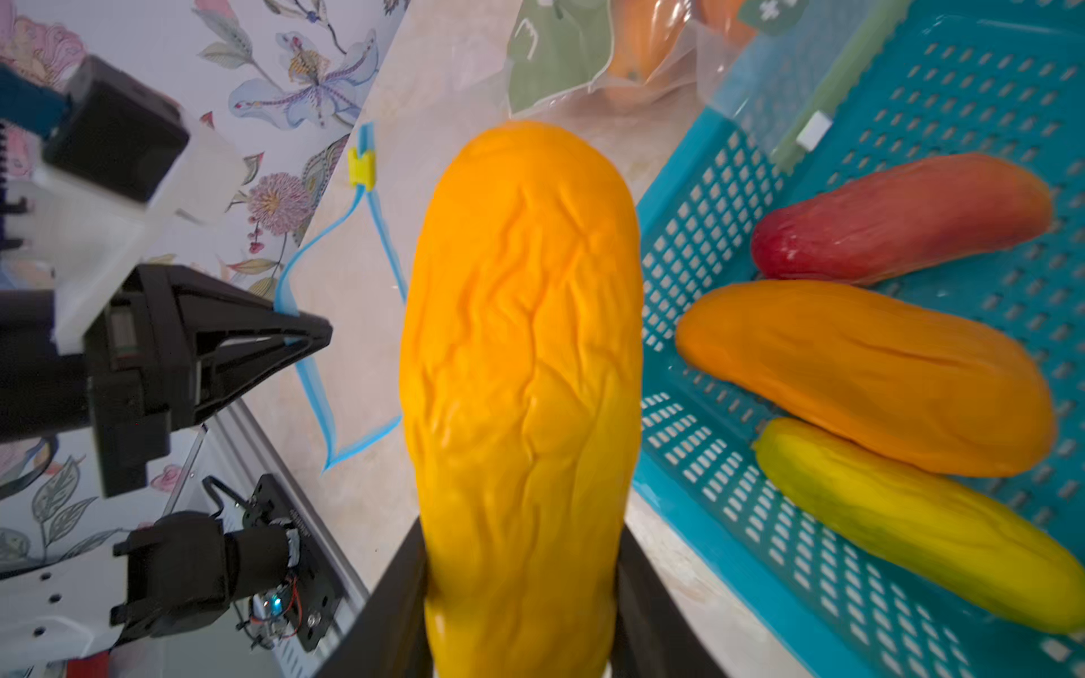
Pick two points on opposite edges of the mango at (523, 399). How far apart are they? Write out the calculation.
Physical size ≈ 4.3 cm
Opposite edges: (400, 398), (640, 400)
Apparent size = √((640 - 400)² + (400 - 398)²) = 240 px
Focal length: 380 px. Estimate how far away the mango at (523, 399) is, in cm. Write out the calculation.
Depth = focal length · physical size / apparent size = 380 · 4.3 / 240 = 6.8 cm
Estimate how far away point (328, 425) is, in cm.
45.0
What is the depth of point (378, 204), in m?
0.491
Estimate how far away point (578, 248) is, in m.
0.064
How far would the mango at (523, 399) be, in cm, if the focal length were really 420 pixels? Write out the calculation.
Depth = focal length · physical size / apparent size = 420 · 4.3 / 240 = 7.5 cm
